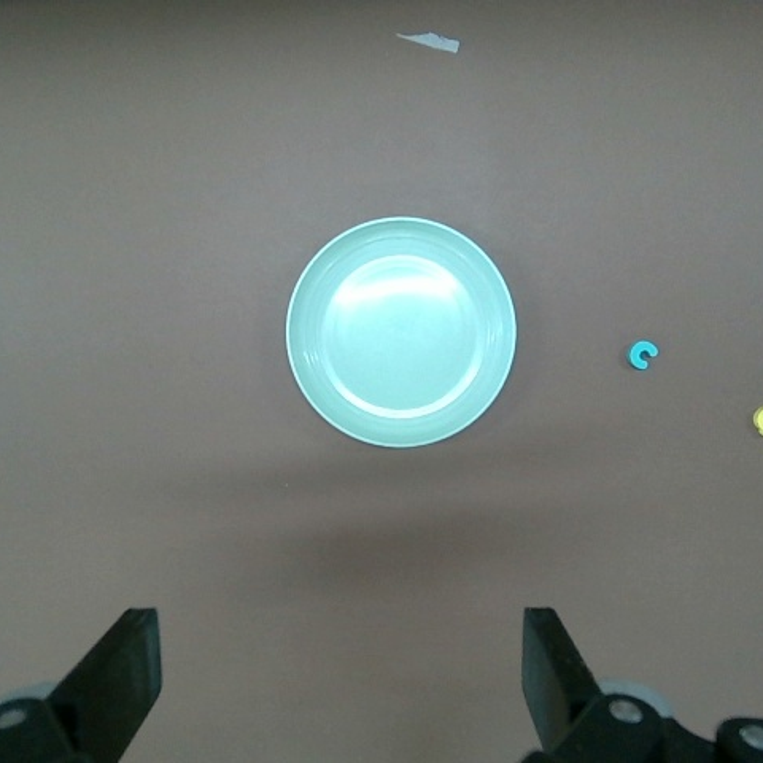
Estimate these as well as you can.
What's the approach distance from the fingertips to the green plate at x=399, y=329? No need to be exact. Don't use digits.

Sixteen inches.

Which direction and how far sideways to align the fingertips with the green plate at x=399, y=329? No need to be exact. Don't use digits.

One inch right.

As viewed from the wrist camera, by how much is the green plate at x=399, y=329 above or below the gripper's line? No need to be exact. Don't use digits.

Three inches up.

